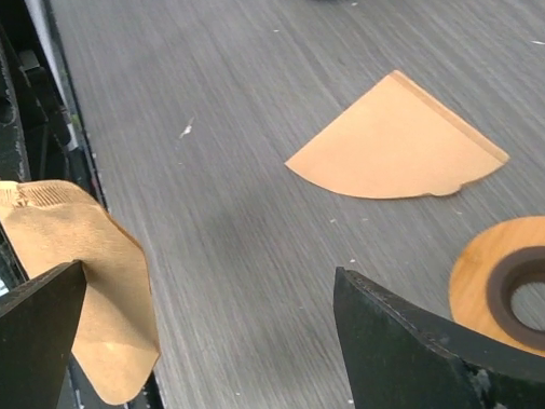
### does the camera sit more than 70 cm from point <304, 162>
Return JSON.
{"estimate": false}

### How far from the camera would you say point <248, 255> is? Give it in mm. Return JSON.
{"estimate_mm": 366}

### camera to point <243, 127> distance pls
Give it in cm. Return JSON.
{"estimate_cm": 41.8}

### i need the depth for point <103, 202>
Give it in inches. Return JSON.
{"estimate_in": 17.2}

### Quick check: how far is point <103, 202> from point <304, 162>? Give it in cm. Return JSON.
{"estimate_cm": 19.8}

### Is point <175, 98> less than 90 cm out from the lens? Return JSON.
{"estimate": true}

